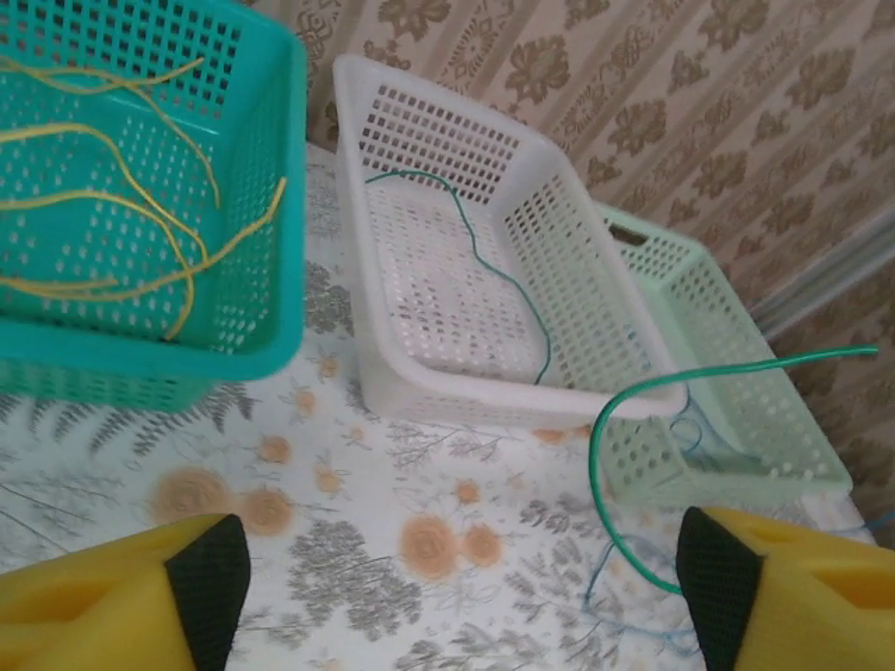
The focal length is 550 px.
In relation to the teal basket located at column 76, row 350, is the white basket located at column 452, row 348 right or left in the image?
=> right
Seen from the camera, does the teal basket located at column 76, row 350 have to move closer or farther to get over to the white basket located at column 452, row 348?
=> farther
